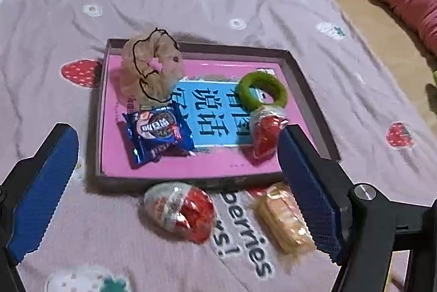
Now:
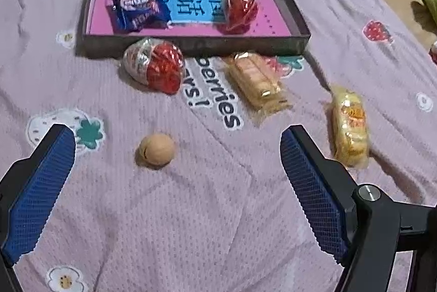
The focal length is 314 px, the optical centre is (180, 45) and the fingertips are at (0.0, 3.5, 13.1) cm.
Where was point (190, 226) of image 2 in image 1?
out of view
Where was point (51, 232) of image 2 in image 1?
out of view
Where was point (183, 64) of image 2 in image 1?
[212, 212]
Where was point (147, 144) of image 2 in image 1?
out of view
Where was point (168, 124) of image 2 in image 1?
[199, 280]
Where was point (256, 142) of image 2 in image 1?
out of view
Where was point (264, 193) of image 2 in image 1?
out of view
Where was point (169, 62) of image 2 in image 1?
[199, 216]
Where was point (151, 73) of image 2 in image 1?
[179, 228]
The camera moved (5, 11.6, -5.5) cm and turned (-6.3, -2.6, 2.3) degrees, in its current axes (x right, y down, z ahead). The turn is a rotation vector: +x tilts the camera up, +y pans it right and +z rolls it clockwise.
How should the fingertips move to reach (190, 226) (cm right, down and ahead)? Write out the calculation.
In image 1: out of view, so can't triangulate
Depth ≈ 23.4 cm
Right of the camera ≈ 0.8 cm
Down from the camera ≈ 15.3 cm
Offset = (right, down, depth) - fingertips = (0.8, 15.3, 23.4) - (0.0, 3.5, 13.1) = (0.8, 11.8, 10.3) cm
Between the fingers? no
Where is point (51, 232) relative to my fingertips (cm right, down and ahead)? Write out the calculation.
In image 1: out of view, so can't triangulate
Depth ≈ 21.4 cm
Right of the camera ≈ -10.9 cm
Down from the camera ≈ 15.7 cm
Offset = (right, down, depth) - fingertips = (-10.9, 15.7, 21.4) - (0.0, 3.5, 13.1) = (-10.9, 12.2, 8.3) cm
Between the fingers? no
